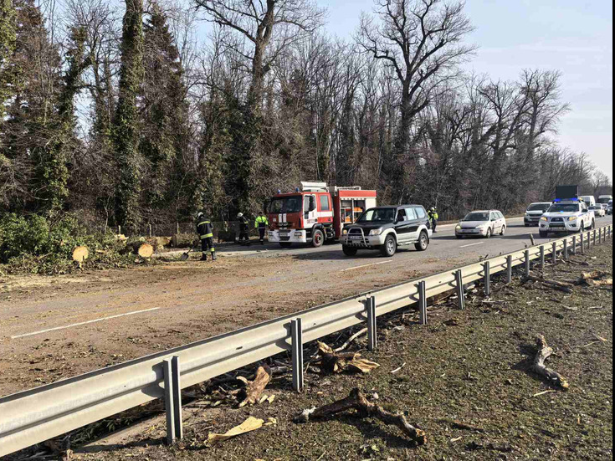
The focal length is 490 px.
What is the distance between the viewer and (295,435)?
4097 millimetres

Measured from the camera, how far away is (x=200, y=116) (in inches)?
1165

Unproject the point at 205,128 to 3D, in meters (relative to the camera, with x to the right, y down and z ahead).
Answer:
(-6.13, -6.13, 29.27)

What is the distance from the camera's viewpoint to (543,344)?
6.24 m

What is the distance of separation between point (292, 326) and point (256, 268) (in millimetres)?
10919

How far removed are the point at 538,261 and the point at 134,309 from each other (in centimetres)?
1128

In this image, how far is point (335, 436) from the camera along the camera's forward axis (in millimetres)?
4064

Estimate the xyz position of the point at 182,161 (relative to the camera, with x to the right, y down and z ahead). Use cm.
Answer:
(-705, -393, 2755)

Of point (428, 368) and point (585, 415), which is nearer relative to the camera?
point (585, 415)

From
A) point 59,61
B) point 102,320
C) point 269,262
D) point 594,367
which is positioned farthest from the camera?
point 59,61

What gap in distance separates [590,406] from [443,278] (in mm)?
4074

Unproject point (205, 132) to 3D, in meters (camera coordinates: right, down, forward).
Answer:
(-6.08, -5.83, 29.02)

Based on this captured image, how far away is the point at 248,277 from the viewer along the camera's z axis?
1409cm

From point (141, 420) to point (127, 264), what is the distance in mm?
13191

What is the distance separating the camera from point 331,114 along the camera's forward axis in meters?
43.1

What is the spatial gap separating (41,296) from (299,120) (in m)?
27.3

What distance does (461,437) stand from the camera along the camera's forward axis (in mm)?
4010

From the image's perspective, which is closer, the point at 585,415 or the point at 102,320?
the point at 585,415

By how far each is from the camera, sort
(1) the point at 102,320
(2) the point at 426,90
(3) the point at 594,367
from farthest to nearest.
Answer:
1. (2) the point at 426,90
2. (1) the point at 102,320
3. (3) the point at 594,367

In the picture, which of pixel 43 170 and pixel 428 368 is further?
pixel 43 170

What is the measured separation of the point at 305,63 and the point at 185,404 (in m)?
40.3

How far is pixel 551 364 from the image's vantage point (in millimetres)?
5770

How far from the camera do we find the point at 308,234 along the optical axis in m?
22.7
